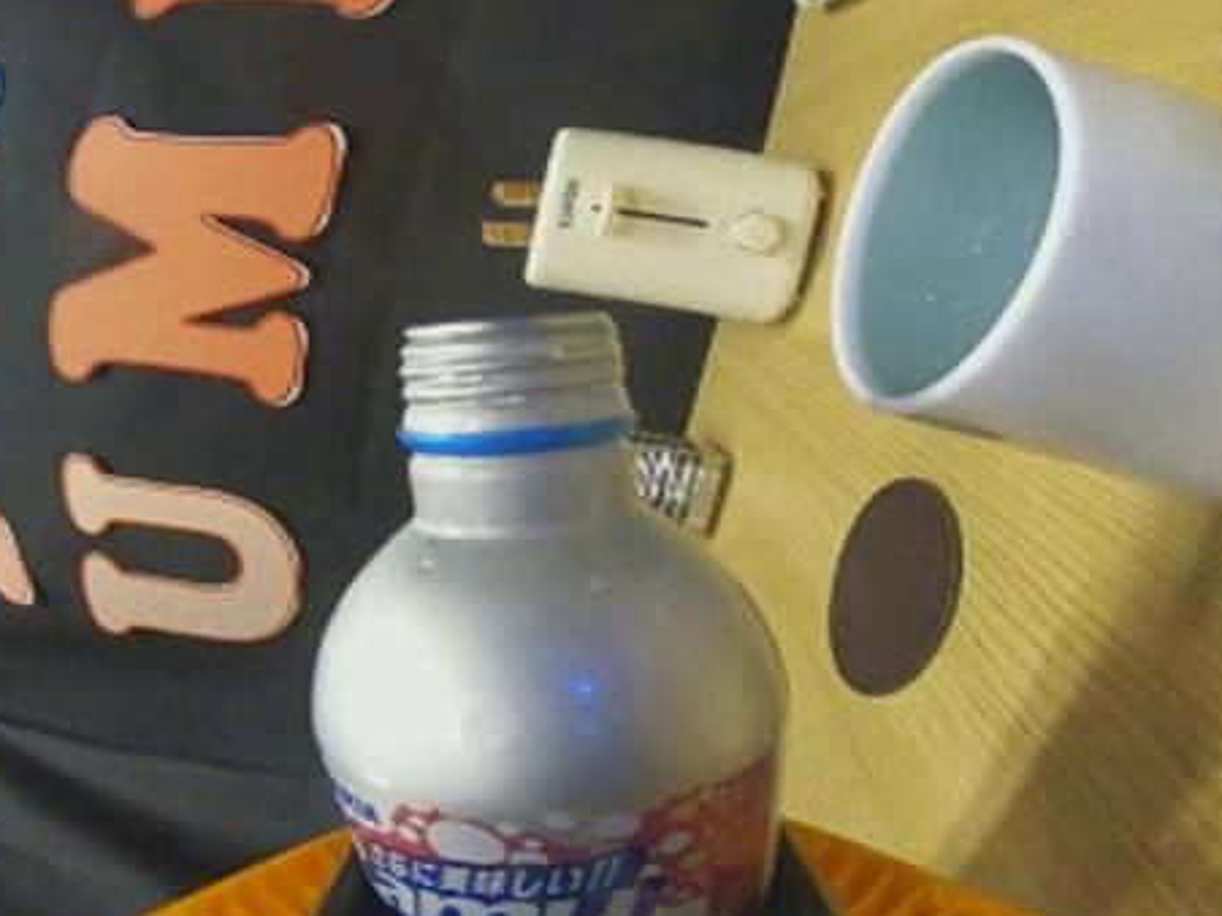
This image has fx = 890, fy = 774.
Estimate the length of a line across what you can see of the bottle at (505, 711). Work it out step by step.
Real size ≈ 5.9 cm
Edges: (312, 711), (784, 711)
Apparent size = 784 - 312 = 472 px
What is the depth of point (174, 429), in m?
0.94
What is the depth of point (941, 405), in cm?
10.8
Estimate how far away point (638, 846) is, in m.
0.10
